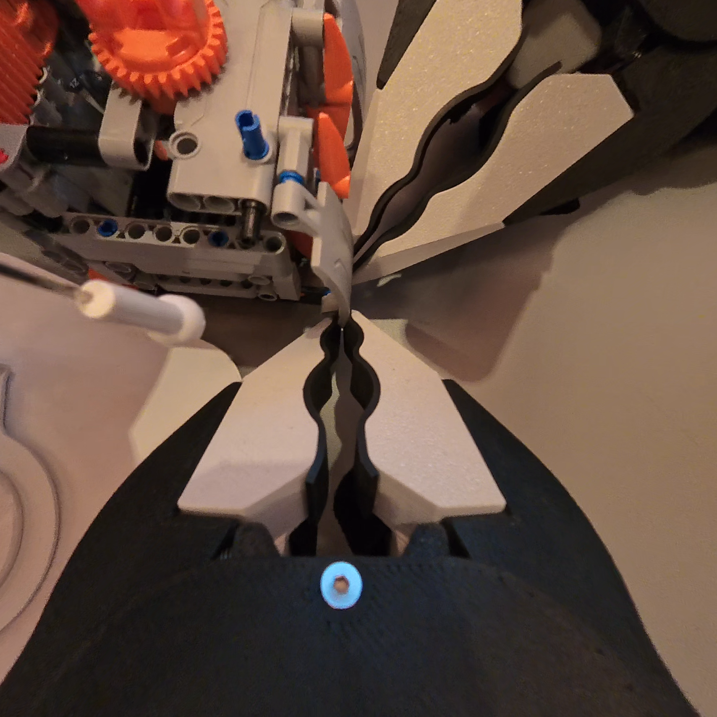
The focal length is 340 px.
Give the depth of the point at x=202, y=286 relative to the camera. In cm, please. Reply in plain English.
About 13 centimetres.
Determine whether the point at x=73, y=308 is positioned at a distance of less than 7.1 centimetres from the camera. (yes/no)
no
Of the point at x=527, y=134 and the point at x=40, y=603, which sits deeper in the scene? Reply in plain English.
the point at x=40, y=603
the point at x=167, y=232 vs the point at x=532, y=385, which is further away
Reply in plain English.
The point at x=532, y=385.
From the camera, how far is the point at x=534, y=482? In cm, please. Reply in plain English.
It's about 7 centimetres away.
